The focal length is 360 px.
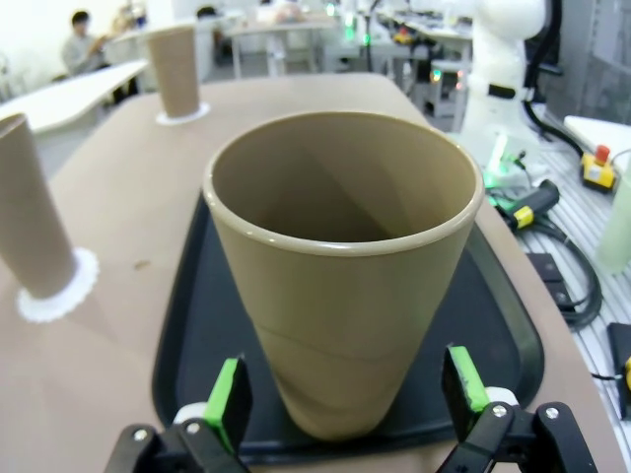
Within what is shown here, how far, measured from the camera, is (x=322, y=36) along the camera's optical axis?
2.008 meters

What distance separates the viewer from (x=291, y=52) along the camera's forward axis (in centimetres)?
341.4

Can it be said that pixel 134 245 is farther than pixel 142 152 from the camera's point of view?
No

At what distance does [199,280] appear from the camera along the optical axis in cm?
28.4

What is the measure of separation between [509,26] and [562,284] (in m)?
0.424

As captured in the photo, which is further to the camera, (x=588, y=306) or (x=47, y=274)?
(x=588, y=306)

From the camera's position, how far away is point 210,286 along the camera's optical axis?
0.279 metres

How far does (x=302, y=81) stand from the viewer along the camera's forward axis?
702 millimetres

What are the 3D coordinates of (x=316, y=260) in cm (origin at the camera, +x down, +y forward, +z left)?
(0.4, 7.6, 0.0)

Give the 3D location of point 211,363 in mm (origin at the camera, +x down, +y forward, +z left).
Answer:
(81, 226, 70)

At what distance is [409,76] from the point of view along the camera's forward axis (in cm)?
226.0

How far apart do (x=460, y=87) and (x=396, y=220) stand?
2799mm

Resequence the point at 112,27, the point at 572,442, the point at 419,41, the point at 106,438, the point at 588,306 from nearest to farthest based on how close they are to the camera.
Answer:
the point at 572,442 < the point at 106,438 < the point at 588,306 < the point at 419,41 < the point at 112,27

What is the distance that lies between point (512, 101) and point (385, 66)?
1.928 meters

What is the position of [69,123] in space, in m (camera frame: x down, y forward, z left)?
(-0.319, 0.766, 0.659)

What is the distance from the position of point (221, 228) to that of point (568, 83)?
4.092 metres

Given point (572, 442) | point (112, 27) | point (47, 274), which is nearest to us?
point (572, 442)

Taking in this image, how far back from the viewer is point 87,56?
8.093 ft

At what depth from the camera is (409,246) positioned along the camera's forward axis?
7.6cm

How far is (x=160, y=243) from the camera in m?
0.324

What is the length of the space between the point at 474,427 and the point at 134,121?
2.288ft

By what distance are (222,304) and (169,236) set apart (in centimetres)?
11.2

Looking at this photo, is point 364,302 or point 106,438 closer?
point 364,302
